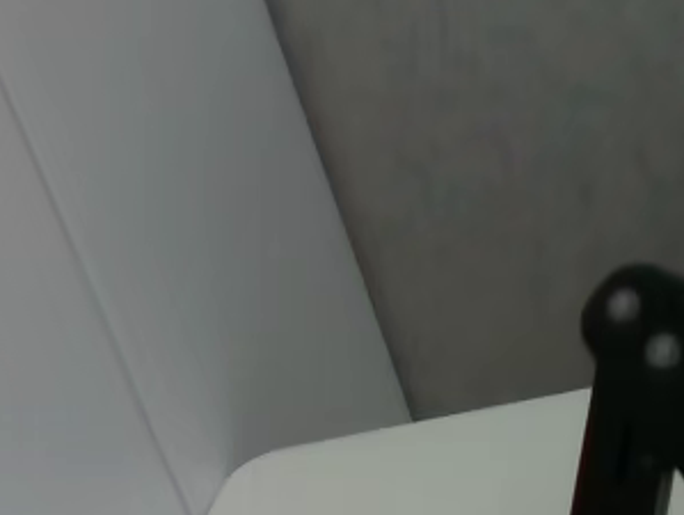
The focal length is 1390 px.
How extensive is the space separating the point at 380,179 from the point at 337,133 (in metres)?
0.044

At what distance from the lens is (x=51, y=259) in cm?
63.6

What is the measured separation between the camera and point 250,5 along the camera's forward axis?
0.945m

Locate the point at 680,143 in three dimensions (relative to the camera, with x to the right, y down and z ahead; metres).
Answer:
(0.215, -0.072, 0.930)

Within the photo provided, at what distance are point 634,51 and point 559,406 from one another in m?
0.295

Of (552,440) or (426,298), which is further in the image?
(426,298)

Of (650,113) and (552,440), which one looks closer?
(552,440)

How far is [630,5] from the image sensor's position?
90.4cm

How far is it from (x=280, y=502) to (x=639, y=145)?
37.0 centimetres

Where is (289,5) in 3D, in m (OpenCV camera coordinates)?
(-0.036, -0.169, 0.962)

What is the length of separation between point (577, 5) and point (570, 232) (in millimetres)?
153

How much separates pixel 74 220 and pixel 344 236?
1.271 ft

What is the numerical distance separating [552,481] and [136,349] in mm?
213

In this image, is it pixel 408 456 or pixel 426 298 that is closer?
pixel 408 456

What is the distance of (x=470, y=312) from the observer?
3.338 ft

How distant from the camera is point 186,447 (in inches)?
28.31

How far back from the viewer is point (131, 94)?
752mm

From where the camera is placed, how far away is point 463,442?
71.6 centimetres

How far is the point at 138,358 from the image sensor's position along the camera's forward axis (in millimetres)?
693

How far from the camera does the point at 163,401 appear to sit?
708 mm

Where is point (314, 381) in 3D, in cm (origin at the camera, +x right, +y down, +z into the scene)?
(-1.8, 8.1, 91.4)
